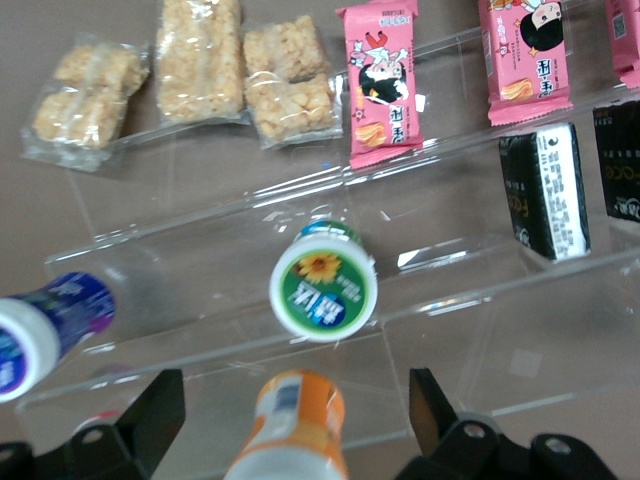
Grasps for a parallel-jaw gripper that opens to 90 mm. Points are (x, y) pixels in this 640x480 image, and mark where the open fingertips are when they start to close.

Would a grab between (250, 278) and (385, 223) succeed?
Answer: Yes

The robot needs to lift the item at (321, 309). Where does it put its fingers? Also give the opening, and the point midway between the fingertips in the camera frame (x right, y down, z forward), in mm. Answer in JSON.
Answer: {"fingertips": [[261, 265], [391, 284]], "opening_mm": 77, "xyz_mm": [1, 20, 225]}

